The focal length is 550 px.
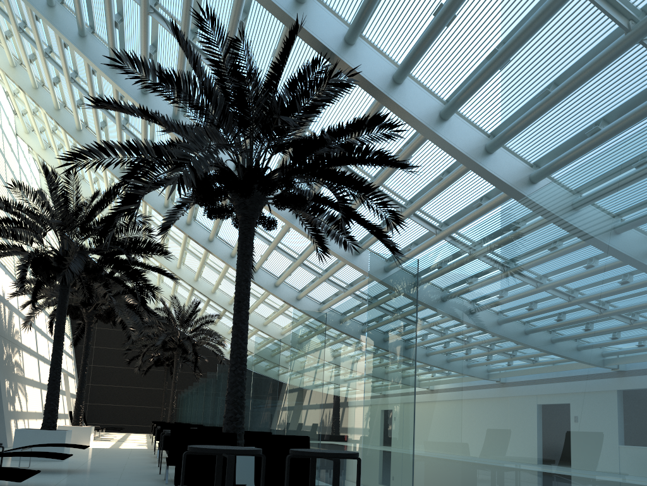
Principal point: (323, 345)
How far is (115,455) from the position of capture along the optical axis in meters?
14.3

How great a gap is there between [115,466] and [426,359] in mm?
8572

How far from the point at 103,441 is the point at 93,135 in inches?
458

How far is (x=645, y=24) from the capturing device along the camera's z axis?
20.6ft

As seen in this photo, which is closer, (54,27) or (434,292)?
(434,292)

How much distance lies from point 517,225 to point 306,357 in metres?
4.38

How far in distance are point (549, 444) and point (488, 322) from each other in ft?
3.54

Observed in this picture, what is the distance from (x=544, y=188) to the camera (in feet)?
11.9

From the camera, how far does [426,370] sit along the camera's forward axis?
4956mm

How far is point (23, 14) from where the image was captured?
51.5 feet

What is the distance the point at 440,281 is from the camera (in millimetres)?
4860

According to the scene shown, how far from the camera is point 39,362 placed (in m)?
22.2

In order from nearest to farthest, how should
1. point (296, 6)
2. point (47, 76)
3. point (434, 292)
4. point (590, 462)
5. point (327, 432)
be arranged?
point (590, 462) < point (434, 292) < point (327, 432) < point (296, 6) < point (47, 76)

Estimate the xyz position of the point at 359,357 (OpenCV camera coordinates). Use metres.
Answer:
(0.43, 0.15, 6.59)

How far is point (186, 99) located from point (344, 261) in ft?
25.6

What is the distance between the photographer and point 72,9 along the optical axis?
13.5 metres

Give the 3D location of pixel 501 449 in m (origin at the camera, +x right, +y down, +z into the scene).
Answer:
(1.24, 0.72, 3.82)

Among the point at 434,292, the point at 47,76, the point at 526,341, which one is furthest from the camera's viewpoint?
the point at 47,76

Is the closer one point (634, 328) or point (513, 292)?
point (634, 328)

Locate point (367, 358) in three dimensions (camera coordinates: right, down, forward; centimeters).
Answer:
(40, 12, 503)

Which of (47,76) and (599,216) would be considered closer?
(599,216)

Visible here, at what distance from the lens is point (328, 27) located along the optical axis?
28.2 ft

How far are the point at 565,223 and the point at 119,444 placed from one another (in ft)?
64.7
